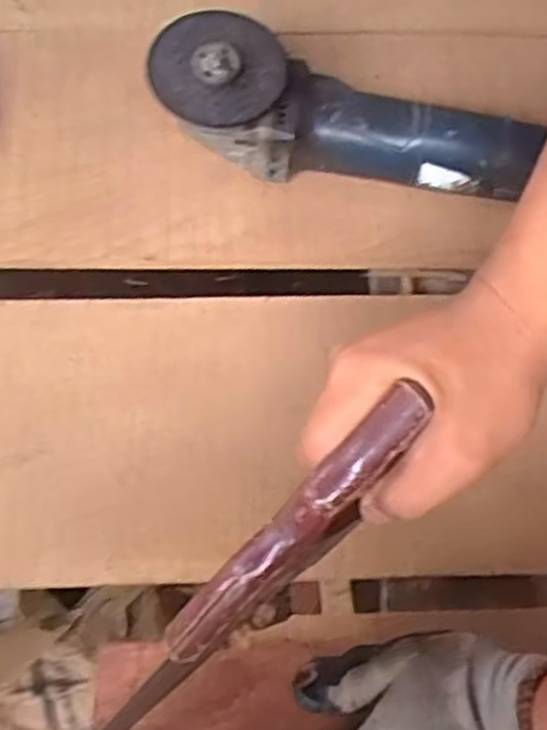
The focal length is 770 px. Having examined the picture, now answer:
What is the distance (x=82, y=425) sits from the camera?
19.30 inches

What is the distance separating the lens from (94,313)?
1.670ft

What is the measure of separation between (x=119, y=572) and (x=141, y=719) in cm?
8.1

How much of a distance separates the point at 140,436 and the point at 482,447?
24.7cm

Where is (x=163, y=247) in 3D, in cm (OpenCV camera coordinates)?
(-7.6, -8.1, 52.8)

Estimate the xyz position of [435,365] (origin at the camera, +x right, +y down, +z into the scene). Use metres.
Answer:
(0.065, 0.000, 0.309)

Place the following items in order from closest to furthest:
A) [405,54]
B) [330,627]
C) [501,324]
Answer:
[501,324]
[330,627]
[405,54]

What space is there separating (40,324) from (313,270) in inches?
7.37

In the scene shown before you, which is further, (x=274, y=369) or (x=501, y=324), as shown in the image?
(x=274, y=369)

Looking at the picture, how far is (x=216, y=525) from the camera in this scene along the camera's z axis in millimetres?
474

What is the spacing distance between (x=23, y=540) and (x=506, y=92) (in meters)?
0.464

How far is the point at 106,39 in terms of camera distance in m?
0.583

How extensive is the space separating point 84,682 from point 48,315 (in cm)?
64.5

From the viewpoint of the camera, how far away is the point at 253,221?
534 millimetres

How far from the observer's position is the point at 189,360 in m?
0.502

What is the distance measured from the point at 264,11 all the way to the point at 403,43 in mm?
111

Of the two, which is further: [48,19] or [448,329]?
[48,19]

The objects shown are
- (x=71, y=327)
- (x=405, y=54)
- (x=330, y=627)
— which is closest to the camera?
(x=330, y=627)

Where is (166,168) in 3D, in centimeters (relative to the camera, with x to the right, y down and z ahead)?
(-7.6, -14.0, 54.3)

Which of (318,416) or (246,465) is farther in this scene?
(246,465)

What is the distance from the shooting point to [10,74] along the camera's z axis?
1.846ft

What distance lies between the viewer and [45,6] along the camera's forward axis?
589mm

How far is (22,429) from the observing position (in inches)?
19.20
